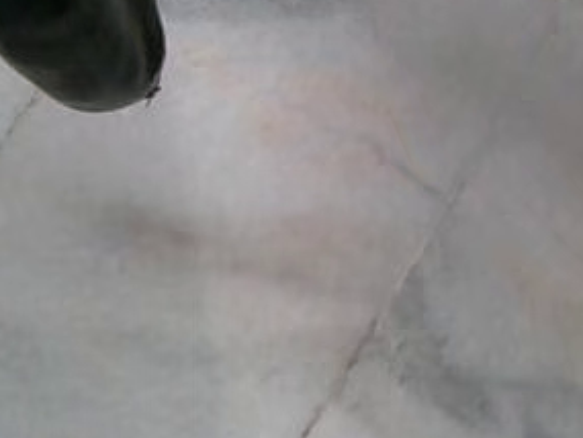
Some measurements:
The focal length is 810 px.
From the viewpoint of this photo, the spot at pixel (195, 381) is 67.0 cm away.
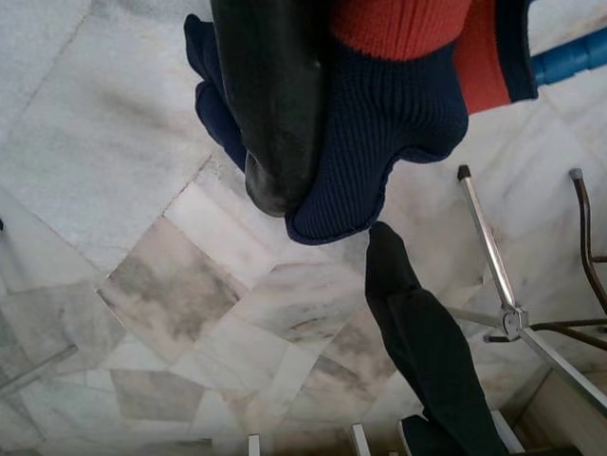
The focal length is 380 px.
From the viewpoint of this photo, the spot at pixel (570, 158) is 92.5 cm away.
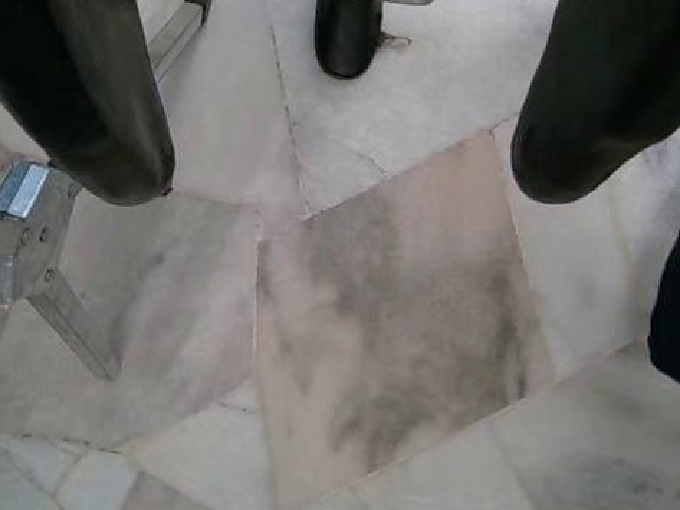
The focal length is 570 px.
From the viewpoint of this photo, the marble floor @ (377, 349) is 66.5 cm away.
